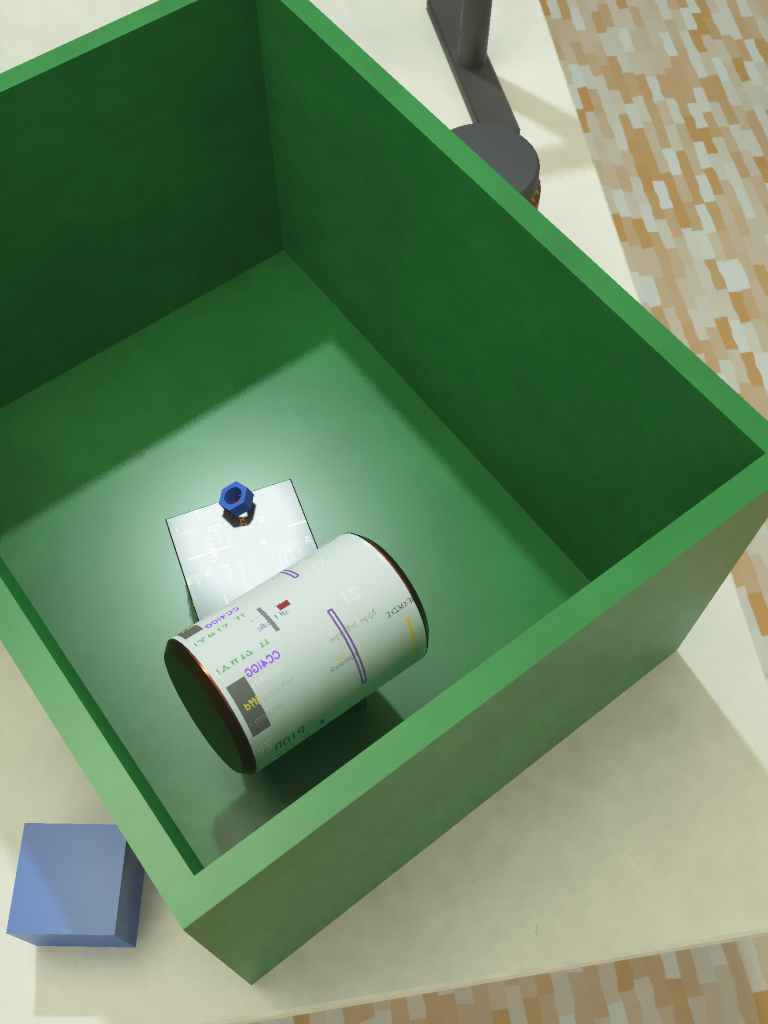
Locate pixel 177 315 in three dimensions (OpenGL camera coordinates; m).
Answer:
(-0.142, 0.135, -0.746)

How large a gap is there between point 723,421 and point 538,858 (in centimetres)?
26.3

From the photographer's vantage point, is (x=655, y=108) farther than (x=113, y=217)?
Yes

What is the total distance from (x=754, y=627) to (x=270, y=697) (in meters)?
1.114

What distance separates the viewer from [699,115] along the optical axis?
6.234 feet

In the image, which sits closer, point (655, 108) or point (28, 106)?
point (28, 106)

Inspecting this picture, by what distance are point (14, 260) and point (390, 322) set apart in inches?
8.96

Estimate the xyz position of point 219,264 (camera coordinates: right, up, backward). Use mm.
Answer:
(-113, 170, -741)

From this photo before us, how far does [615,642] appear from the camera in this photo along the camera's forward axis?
1.565 ft

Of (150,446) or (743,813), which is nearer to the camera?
(743,813)

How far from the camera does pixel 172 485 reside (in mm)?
683

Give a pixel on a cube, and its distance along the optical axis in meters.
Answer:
[76,887], 0.522 meters

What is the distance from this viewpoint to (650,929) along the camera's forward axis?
0.563m

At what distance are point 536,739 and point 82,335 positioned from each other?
39.3 centimetres

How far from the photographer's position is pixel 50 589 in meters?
0.649

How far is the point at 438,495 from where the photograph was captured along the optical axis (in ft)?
2.232

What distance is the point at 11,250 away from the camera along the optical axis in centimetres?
61.7

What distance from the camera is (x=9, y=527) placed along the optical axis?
2.192 ft
